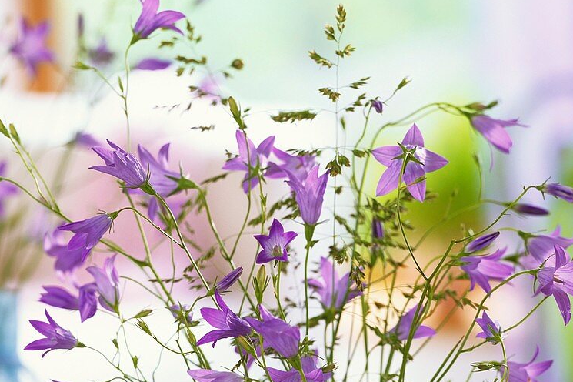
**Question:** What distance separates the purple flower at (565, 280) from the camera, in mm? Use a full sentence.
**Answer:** The camera sees the purple flower at (565, 280) at a depth of 695 mm.

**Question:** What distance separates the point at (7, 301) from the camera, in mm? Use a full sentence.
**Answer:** The camera sees the point at (7, 301) at a depth of 1078 mm.

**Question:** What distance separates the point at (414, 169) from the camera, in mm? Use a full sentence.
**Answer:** The camera sees the point at (414, 169) at a depth of 690 mm.

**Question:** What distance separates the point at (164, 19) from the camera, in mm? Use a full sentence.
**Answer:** The camera sees the point at (164, 19) at a depth of 730 mm.

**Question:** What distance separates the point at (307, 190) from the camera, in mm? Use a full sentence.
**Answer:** The camera sees the point at (307, 190) at a depth of 692 mm.

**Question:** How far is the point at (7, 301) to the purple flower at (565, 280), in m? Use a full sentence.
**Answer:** The segment joining the point at (7, 301) and the purple flower at (565, 280) has a length of 0.481 m.

